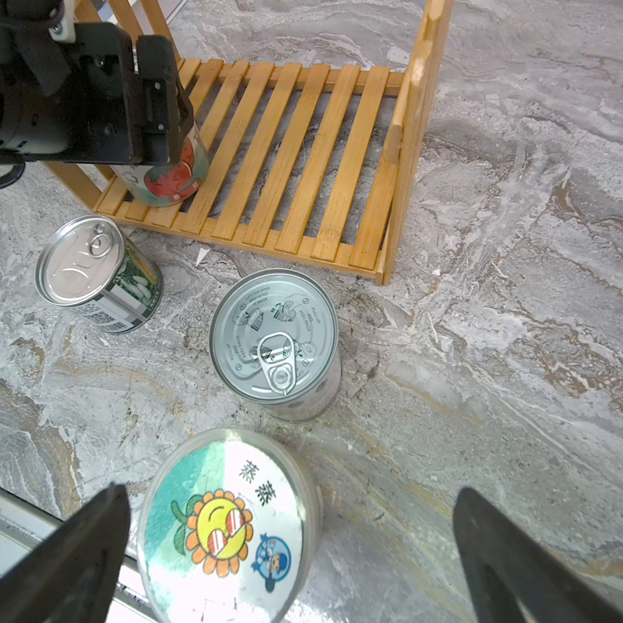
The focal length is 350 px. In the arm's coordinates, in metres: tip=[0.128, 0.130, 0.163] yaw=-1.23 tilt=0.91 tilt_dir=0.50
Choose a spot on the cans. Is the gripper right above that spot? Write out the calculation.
Cans: at (274, 336)
Going straight down, the gripper lands at: (337, 489)
Offset right in the image ~ -0.025 m
Offset up in the image ~ 0.075 m
Image right, in the arm's axes = (cos(yaw), sin(yaw)) = (cos(-1.23), sin(-1.23)) = (0.334, -0.942)
Image up, in the arm's axes = (-sin(yaw), cos(yaw)) = (0.942, 0.334)
Move = offset right * image right + offset up * image up = -0.025 * (0.334, -0.942) + 0.075 * (0.942, 0.334) = (0.062, 0.049) m
Goal = tip + move = (0.128, 0.130) + (0.062, 0.049) = (0.190, 0.179) m
Distance to move = sqrt(0.062**2 + 0.049**2) = 0.079 m
Lined up (within 0.02 m)? 0.079 >= 0.02, so no
